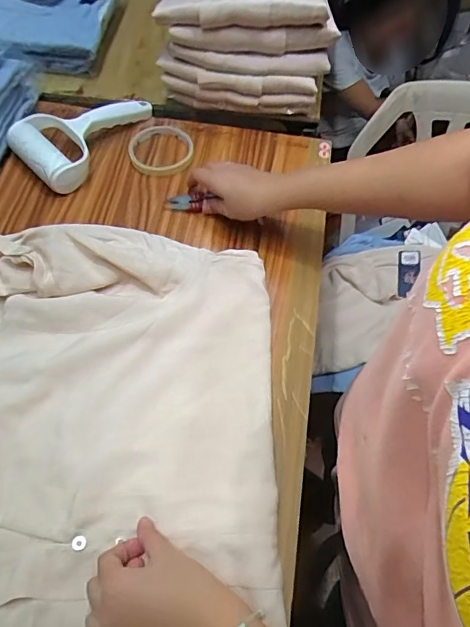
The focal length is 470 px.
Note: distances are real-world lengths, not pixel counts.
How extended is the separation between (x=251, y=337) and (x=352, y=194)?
178mm

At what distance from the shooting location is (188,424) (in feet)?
1.497

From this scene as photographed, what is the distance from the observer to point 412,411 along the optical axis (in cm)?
24.2

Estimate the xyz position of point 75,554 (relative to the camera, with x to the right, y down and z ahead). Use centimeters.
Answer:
(-13.3, 20.1, 39.8)

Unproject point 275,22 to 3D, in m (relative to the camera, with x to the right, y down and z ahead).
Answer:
(0.050, -0.353, 0.573)

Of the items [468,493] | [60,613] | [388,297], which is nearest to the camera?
[468,493]

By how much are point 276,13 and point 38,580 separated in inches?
25.12

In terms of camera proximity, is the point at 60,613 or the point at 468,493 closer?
the point at 468,493

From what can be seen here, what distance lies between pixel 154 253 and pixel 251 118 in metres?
0.276

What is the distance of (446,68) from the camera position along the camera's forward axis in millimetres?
1477

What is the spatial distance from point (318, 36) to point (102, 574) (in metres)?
0.624

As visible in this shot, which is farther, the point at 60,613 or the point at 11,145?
the point at 11,145

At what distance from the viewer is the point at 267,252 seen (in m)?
0.568

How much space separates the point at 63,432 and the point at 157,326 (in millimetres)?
138

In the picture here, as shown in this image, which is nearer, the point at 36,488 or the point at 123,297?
the point at 36,488

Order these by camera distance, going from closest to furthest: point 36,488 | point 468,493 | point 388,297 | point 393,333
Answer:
point 468,493, point 393,333, point 36,488, point 388,297

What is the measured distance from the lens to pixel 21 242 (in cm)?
52.7

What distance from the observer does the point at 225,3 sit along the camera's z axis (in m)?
0.565

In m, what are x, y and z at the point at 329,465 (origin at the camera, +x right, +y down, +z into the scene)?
(0.248, 0.399, 1.240)

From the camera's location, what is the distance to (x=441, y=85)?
35.66 inches

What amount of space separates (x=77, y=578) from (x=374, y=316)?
0.791 metres

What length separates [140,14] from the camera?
80.9 cm

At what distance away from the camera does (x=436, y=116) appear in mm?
948
